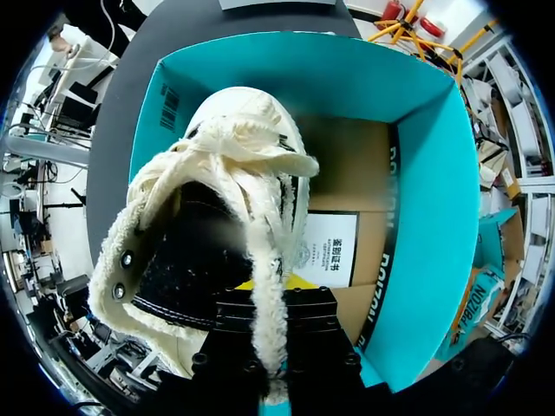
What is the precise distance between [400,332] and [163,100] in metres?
0.369

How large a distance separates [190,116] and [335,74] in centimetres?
15.6

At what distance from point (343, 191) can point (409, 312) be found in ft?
0.620

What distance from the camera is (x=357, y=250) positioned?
0.786ft

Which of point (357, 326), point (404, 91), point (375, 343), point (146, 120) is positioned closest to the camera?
point (146, 120)

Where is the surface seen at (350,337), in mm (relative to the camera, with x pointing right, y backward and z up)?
(126, -239, -229)

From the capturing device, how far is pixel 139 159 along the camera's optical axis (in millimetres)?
105

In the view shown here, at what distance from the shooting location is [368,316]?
0.230m

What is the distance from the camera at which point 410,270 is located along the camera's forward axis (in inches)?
6.71

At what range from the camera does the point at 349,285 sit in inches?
9.47

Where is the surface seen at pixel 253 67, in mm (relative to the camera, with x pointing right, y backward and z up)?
(-22, -130, 125)

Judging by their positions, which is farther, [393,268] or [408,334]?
[393,268]

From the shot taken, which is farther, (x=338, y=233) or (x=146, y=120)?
(x=338, y=233)

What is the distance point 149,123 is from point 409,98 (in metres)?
0.262

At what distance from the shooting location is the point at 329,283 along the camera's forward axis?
0.243 m

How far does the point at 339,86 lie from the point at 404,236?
195mm

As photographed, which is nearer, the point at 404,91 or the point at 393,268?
the point at 404,91

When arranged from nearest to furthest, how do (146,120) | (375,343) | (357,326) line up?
(146,120), (375,343), (357,326)

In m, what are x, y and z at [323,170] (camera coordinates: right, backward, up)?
(0.061, -0.241, 0.048)

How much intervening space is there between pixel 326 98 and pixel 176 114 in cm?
16.5

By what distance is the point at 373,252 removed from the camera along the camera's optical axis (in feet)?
0.778

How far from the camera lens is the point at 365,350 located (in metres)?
0.210

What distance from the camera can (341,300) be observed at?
0.789 ft
